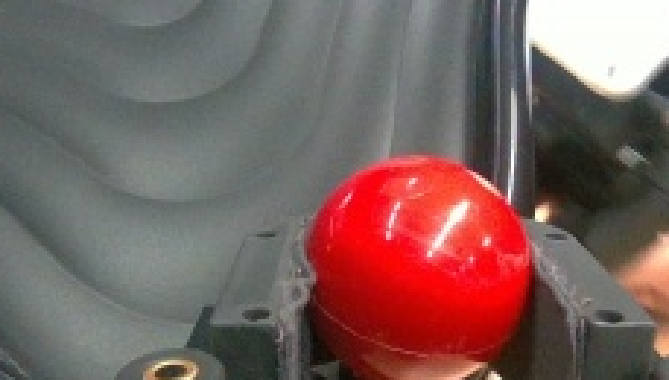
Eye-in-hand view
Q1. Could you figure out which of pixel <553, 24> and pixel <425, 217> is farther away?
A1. pixel <553, 24>

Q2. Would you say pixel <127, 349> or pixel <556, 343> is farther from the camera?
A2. pixel <127, 349>

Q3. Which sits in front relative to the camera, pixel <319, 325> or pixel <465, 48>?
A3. pixel <319, 325>

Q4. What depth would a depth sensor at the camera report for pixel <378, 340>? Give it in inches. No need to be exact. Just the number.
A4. 3

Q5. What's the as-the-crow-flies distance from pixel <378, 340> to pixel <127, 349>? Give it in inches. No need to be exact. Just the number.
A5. 3

